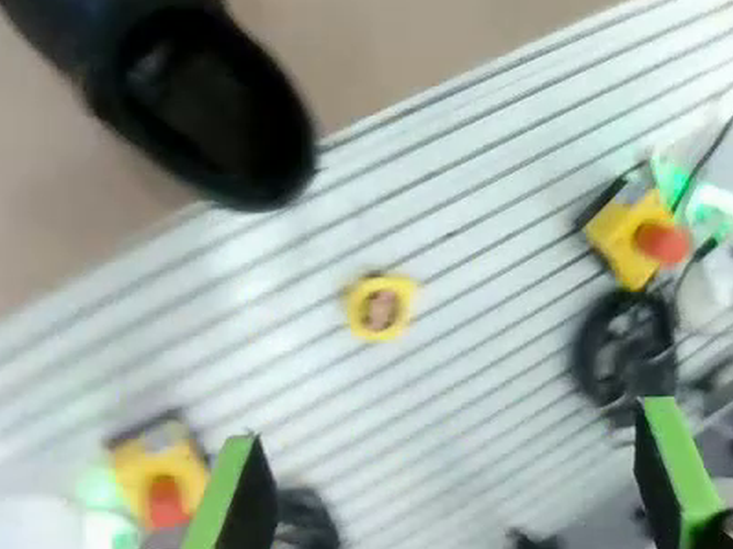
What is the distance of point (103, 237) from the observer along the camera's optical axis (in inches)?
14.65

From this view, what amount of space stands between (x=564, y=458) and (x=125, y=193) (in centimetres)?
59.6

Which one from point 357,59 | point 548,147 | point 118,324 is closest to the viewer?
point 357,59

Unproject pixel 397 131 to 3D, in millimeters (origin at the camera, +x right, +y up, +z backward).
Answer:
(25, 120, -552)

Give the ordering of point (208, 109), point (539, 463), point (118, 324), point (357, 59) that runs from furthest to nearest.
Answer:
1. point (539, 463)
2. point (118, 324)
3. point (357, 59)
4. point (208, 109)

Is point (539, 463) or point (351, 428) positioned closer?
point (351, 428)

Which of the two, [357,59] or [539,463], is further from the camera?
[539,463]

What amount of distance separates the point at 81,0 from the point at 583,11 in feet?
1.062

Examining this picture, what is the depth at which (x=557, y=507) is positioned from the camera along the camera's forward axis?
2.556 feet

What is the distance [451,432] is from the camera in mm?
683

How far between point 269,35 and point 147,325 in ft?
0.932

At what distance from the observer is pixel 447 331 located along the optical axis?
0.638m

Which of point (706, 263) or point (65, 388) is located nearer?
point (65, 388)

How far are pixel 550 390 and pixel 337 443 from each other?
0.241 m

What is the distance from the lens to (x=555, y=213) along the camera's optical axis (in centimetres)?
63.0

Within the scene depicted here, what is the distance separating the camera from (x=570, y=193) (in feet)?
2.059

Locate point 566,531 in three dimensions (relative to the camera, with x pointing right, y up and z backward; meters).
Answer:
(0.248, -0.331, -0.783)

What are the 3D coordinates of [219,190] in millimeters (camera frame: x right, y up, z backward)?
(-70, 39, -310)

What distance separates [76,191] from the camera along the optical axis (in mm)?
358

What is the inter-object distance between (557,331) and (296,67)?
43.0cm

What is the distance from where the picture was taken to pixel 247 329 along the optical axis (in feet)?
1.881

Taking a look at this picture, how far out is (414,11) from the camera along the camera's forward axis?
0.385 meters

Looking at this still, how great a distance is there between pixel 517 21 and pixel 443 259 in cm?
25.5
